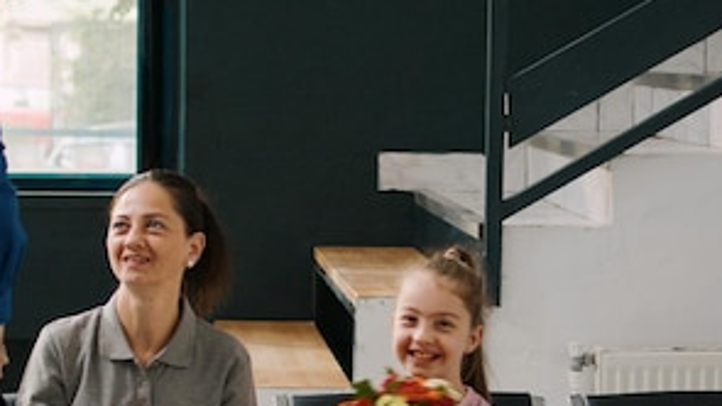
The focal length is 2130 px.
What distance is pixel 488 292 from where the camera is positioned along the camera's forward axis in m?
5.14

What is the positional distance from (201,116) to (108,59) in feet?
1.34

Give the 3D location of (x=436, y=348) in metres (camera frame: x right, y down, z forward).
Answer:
(0.13, 0.26, 3.76)

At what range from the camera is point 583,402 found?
12.7 feet

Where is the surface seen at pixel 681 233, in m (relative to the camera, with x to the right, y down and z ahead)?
(0.79, 0.08, 5.27)

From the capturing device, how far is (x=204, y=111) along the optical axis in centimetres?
630

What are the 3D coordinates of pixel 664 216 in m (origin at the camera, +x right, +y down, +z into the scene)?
(0.74, 0.03, 5.25)

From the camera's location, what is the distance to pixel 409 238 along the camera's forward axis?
21.0ft

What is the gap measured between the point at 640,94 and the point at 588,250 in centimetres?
135

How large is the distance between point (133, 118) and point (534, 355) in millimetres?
1844

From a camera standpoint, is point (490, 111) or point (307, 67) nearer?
point (490, 111)

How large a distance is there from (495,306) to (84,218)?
5.60 feet

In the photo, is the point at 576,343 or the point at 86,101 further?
the point at 86,101

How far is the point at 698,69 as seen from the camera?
643cm

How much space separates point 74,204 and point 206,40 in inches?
25.3

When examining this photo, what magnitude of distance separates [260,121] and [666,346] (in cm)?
160

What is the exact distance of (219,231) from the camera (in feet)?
12.8

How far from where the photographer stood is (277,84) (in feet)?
20.7

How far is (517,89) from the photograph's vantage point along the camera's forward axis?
18.8 feet

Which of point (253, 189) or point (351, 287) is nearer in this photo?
point (351, 287)

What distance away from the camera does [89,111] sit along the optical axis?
21.4 ft
